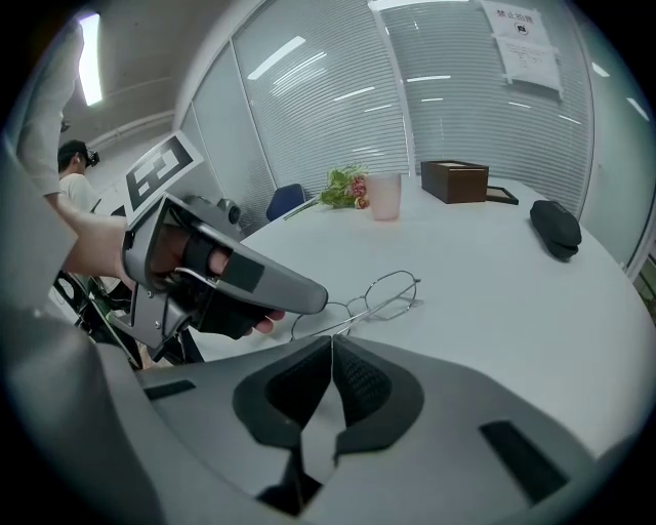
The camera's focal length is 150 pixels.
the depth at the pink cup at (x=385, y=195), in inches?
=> About 11.3 inches.
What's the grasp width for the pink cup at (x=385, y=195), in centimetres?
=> About 7.0 centimetres.
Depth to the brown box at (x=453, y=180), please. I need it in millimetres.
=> About 301 millimetres.
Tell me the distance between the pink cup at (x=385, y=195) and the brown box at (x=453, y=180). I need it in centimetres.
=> About 20.4 centimetres.
